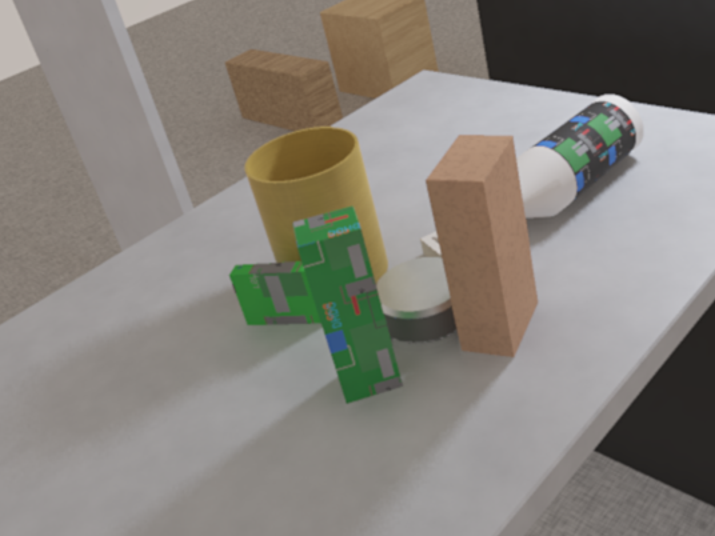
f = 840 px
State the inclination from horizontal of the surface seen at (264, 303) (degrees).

90

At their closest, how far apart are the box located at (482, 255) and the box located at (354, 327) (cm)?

5.5

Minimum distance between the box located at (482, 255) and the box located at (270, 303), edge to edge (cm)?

13.4

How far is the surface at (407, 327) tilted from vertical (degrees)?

0

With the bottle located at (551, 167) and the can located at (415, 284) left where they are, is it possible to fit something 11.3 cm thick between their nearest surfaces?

no

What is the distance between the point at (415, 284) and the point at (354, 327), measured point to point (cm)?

10.6

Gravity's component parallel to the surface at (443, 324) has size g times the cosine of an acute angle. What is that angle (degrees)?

0

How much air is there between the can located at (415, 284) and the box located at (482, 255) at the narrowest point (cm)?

0.6

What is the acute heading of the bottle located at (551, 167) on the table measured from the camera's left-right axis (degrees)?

43

